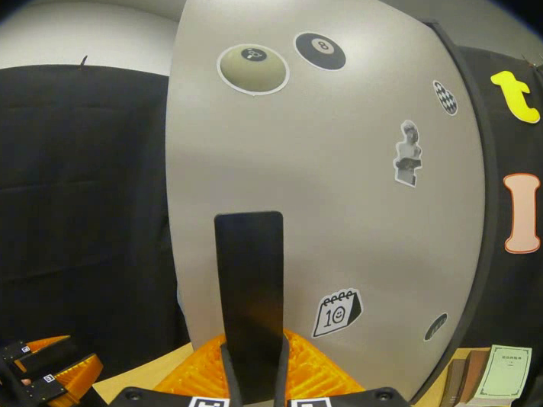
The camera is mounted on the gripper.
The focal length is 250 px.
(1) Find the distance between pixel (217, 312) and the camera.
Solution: approx. 13.0 cm
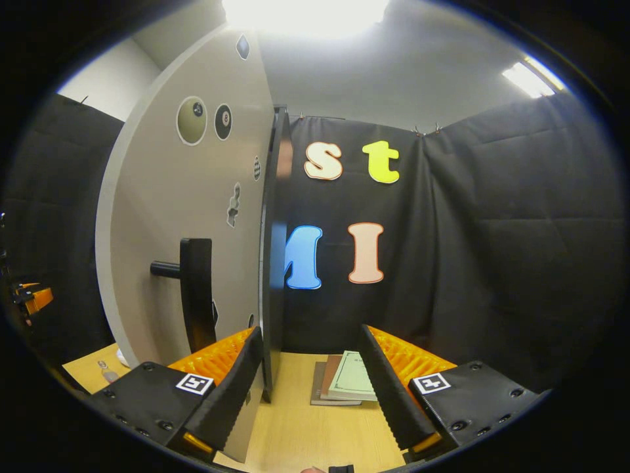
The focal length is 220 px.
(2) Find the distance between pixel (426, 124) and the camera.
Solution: approx. 99.6 cm
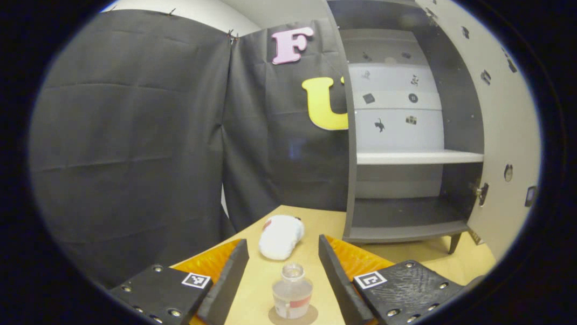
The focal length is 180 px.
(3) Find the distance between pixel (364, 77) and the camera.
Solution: approx. 52.9 cm
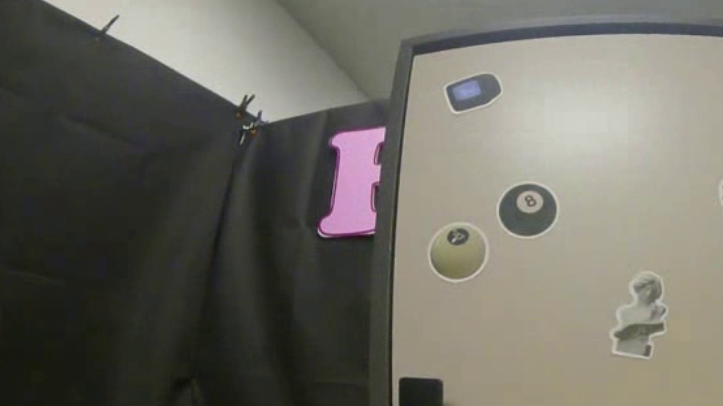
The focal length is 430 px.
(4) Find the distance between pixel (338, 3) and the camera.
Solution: approx. 248.2 cm
